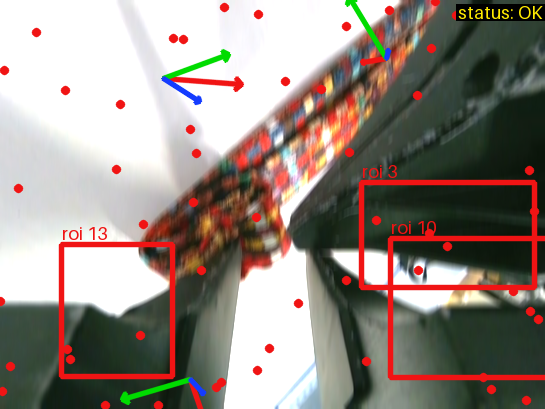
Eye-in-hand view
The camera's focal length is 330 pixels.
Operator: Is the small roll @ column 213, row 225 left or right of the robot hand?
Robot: The answer is left.
